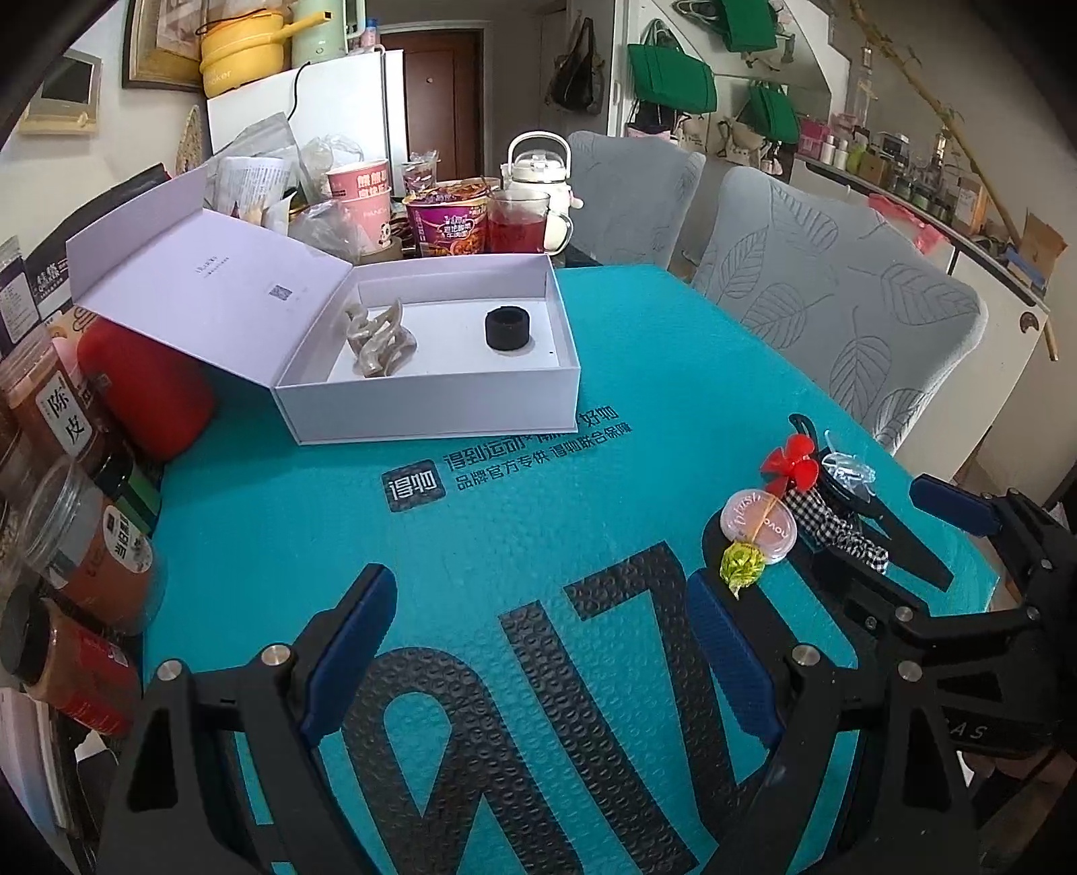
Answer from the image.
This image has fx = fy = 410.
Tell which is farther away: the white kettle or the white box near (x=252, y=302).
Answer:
the white kettle
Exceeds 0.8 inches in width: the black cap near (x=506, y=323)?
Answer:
yes
